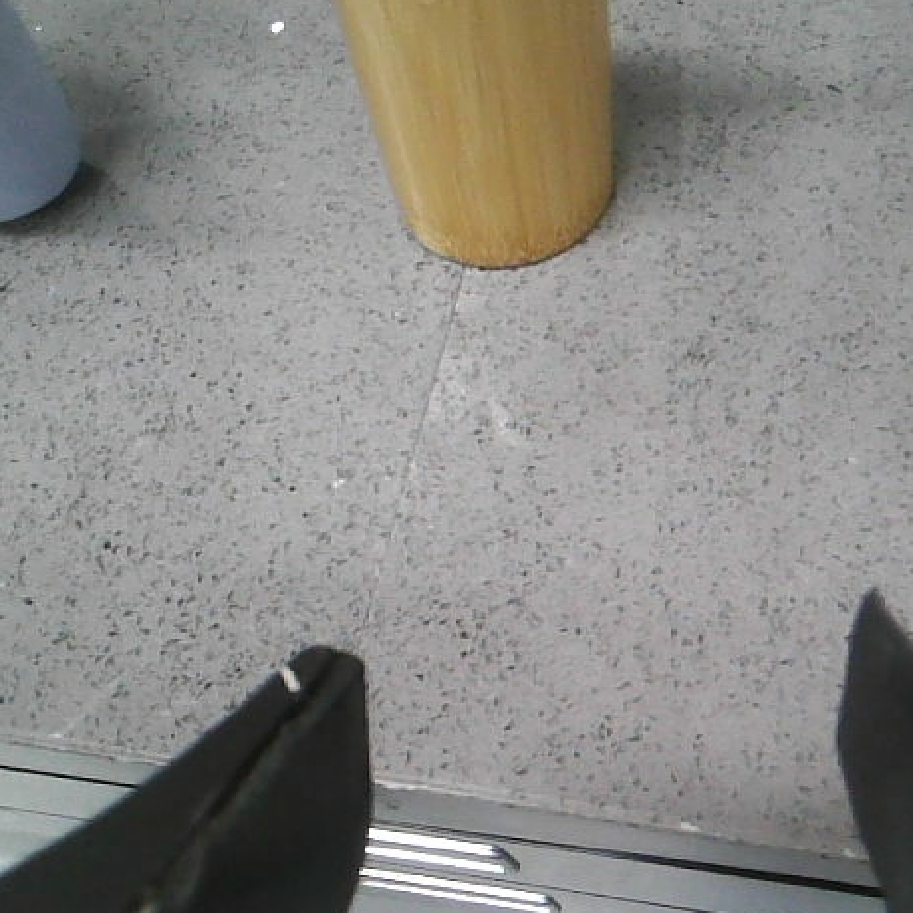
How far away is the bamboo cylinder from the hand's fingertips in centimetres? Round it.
21
